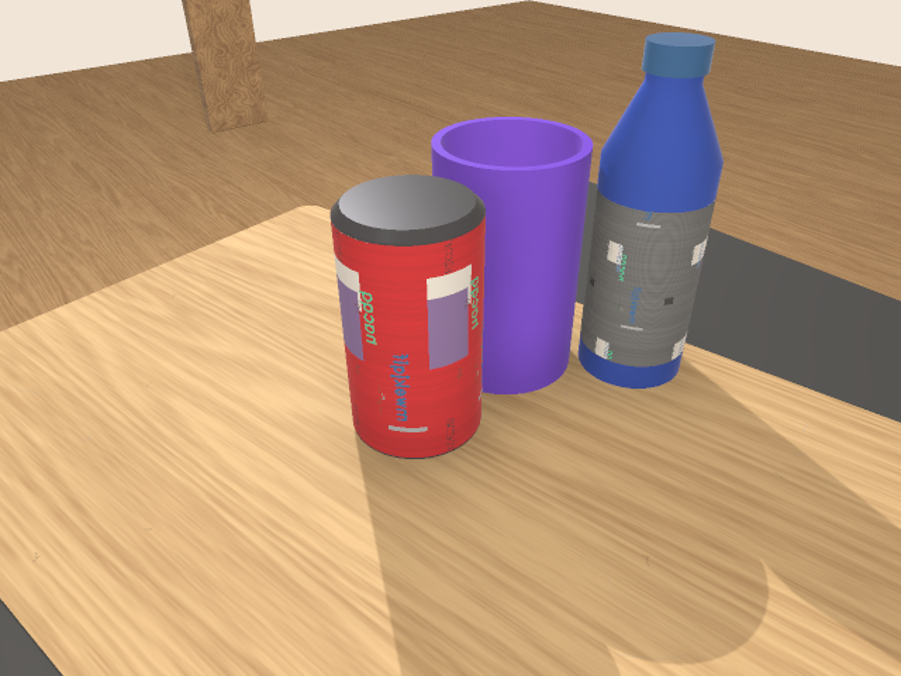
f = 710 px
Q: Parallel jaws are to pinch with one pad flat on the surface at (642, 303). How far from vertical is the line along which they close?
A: around 90 degrees
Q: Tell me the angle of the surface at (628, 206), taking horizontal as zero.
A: around 89 degrees
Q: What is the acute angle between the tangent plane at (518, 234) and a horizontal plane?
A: around 90 degrees
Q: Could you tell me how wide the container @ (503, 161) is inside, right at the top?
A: around 2.7 inches
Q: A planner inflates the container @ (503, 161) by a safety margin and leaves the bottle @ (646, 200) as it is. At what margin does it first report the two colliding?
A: around 0.2 inches
